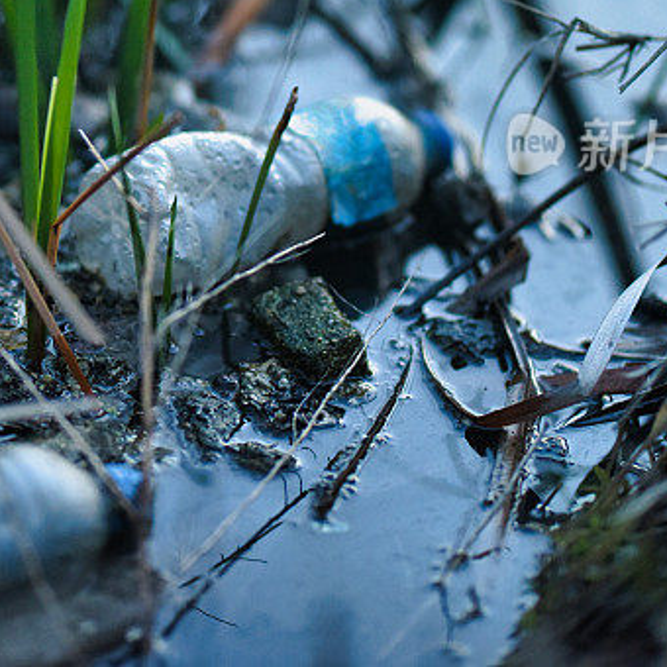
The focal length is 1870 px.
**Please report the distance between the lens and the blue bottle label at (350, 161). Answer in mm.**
931 millimetres.

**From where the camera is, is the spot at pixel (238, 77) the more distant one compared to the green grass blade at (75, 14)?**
Yep.

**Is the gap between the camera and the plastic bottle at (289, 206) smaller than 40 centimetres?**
Nope.

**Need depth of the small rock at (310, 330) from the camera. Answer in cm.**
82.8 centimetres.

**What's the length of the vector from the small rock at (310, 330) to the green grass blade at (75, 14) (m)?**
0.183 metres.

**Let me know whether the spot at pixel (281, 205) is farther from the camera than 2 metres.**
Nope.

